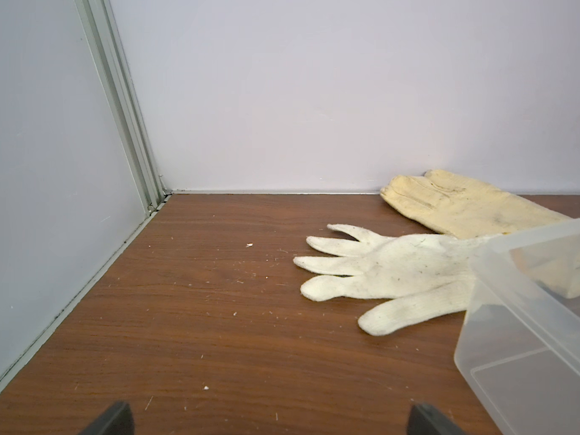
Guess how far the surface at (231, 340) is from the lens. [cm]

23.4 cm

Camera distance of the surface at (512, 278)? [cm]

16.5 cm

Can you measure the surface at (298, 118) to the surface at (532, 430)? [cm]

40.7 cm

